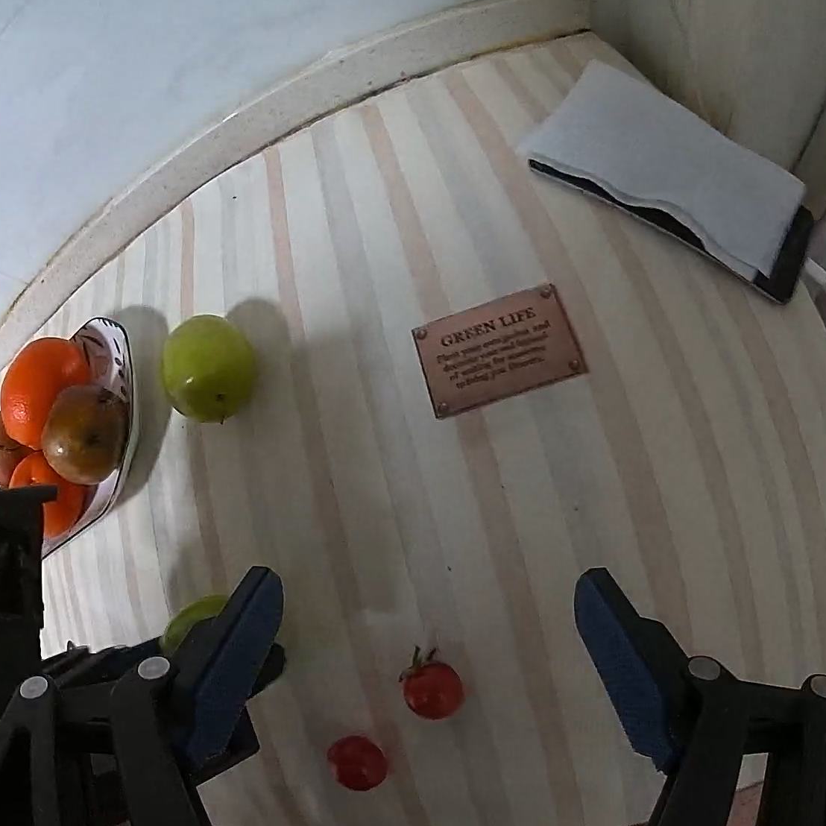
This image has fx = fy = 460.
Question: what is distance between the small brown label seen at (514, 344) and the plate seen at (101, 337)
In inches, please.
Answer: Approximately 11.6 in.

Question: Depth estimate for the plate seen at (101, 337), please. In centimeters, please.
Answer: 27.4 cm from the camera.

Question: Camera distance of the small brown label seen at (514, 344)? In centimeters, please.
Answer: Maybe 20.6 cm.

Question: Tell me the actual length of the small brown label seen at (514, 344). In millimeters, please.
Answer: My estimate is 72 mm.

